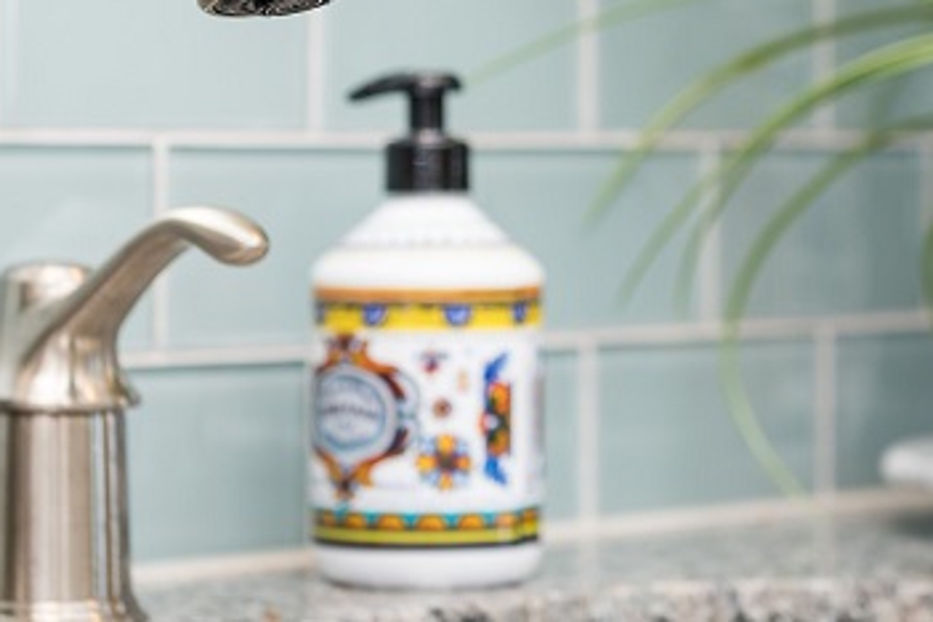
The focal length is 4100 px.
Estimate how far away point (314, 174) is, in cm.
159.3
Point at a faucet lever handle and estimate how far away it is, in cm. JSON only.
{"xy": [89, 314], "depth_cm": 140.3}
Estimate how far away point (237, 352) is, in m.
1.569
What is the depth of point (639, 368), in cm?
168.3
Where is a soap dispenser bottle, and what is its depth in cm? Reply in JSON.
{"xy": [426, 376], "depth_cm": 149.1}
